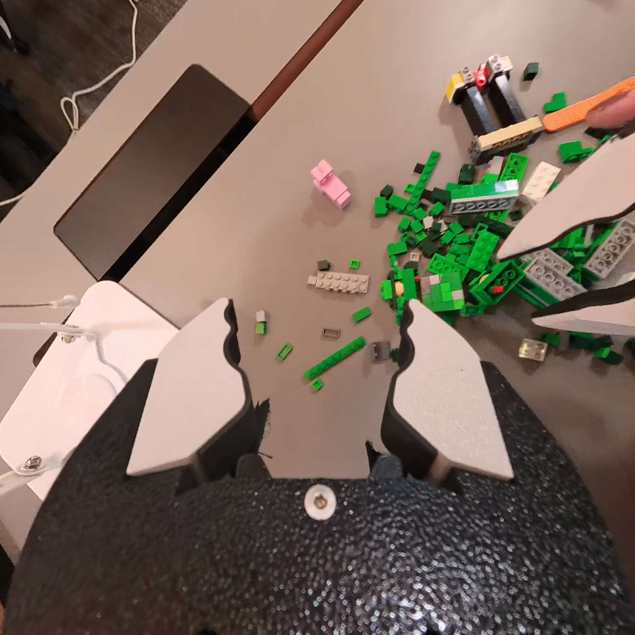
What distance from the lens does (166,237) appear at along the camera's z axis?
286 mm

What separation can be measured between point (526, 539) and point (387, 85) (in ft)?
1.135

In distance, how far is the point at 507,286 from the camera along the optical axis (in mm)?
204

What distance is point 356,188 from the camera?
10.21 inches

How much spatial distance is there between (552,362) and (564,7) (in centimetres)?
32.3

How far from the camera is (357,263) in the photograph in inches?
9.78

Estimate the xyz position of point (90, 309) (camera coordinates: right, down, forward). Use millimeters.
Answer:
(-245, -9, 287)

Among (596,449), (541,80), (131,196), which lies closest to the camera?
(596,449)

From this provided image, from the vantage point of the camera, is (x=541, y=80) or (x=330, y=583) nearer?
(x=330, y=583)

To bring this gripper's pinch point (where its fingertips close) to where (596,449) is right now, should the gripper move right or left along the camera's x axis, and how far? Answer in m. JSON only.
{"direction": "right", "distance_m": 0.218}

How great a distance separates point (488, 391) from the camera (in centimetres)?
7.8

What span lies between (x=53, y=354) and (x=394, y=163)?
1.338 feet

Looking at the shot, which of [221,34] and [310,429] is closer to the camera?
[310,429]

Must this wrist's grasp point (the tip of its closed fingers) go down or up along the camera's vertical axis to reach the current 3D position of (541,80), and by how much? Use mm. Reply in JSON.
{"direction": "up", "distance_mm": 205}

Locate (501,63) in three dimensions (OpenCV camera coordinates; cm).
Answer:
(15.8, -22.0, 23.0)

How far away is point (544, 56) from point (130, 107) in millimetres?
429

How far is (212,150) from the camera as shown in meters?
0.287

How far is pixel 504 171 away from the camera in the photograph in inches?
9.19

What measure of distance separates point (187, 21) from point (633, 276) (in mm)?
513

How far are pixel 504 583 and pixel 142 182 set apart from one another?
39.0cm

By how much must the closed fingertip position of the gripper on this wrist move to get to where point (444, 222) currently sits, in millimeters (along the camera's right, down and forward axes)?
(111, -74, 90)

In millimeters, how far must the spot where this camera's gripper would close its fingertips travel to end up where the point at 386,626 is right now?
119

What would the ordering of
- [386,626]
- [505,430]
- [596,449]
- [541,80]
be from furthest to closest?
[541,80] > [596,449] > [505,430] > [386,626]

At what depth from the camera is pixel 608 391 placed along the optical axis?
0.692 feet

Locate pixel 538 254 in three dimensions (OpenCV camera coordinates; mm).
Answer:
(176, -50, 213)

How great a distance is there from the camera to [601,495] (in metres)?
0.205

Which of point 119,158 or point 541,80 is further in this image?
point 119,158
